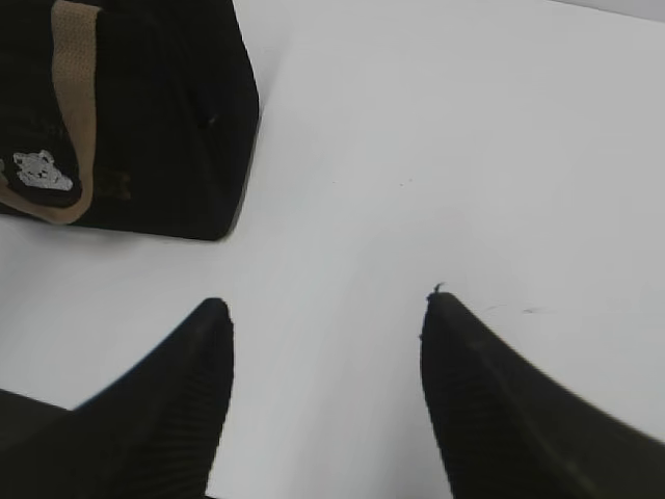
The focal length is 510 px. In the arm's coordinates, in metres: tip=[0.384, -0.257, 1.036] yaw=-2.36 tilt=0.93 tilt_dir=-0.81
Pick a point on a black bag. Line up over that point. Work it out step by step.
Black bag: pixel (156, 114)
Going straight down, the gripper lands at: (314, 456)
Gap right in the image ≈ -0.108 m
Gap up in the image ≈ 0.198 m
Image right, in the arm's axes = (cos(yaw), sin(yaw)) = (cos(-2.36), sin(-2.36)) = (-0.710, -0.704)
Image up, in the arm's axes = (-sin(yaw), cos(yaw)) = (0.704, -0.710)
Move = gap right × image right + gap up × image up = -0.108 × (-0.710, -0.704) + 0.198 × (0.704, -0.710) = (0.216, -0.065) m
New position = tip + move = (0.384, -0.257) + (0.216, -0.065) = (0.600, -0.322) m
Length of the move = √(0.216² + (-0.065)²) = 0.226 m
Already lined up (within 0.02 m)? 0.226 ≥ 0.02, so no
